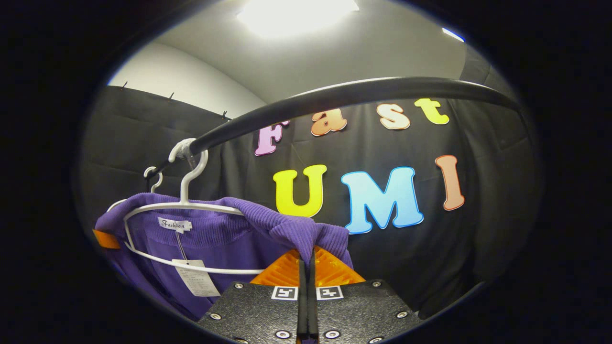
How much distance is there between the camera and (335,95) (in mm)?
81

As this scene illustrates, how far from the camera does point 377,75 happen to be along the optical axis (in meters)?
1.714

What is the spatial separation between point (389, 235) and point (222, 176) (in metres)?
1.115

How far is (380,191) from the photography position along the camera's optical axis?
618 millimetres

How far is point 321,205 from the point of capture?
0.734 m

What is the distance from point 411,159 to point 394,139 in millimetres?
152

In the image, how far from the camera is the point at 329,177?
77.0cm

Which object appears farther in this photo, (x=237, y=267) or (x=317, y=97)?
(x=237, y=267)

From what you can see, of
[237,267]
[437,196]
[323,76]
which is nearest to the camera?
[237,267]

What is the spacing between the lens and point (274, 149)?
972mm

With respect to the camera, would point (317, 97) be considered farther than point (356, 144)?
No

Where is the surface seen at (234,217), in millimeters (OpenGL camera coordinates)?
(-90, -59, -168)

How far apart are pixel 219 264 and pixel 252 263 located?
0.047 m

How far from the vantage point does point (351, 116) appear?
2.734 ft

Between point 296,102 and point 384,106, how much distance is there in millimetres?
935

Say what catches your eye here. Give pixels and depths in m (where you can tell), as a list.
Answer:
- black rail [334,95]: 0.081 m
- purple garment [224,239]: 0.159 m
- white hanger [184,205]

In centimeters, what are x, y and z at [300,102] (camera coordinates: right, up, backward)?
(-0.4, 5.4, -8.9)

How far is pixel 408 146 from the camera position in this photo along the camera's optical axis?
25.43 inches
